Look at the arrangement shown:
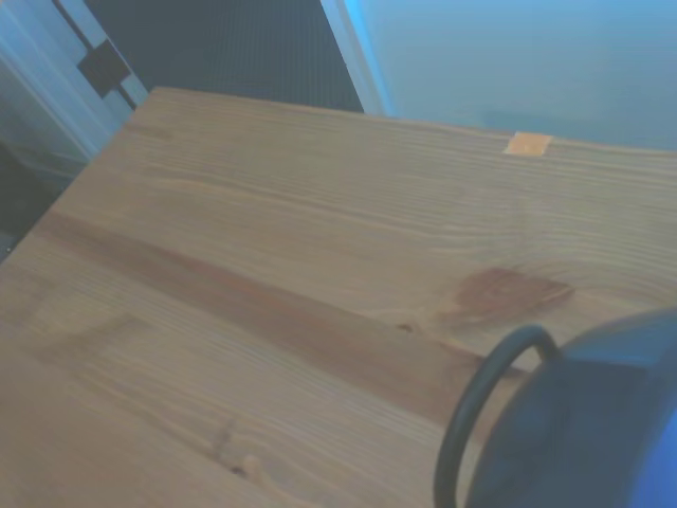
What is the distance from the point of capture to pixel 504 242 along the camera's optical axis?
1.063ft

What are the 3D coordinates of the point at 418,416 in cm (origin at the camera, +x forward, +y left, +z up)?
(28.5, -3.6, -7.0)

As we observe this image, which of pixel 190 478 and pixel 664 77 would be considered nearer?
pixel 190 478

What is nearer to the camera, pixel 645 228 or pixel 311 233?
pixel 645 228

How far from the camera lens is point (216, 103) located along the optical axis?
495 mm

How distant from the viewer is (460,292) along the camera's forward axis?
0.315 metres

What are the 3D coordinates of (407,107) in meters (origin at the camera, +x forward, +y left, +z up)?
(0.835, -0.091, 0.193)

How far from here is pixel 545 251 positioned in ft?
1.026

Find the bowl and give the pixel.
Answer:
(592, 423)

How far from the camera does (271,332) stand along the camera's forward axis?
342 mm

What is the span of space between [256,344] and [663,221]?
20.5cm

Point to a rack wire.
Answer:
(477,397)

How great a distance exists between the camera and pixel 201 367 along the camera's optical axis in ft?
1.130

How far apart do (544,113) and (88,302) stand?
1.677 ft

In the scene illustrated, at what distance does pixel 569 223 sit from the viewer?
317 mm

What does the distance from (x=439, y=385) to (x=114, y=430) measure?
17.2cm

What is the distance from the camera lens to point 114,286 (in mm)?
408

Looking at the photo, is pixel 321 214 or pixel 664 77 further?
pixel 664 77

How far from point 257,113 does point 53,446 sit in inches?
9.98
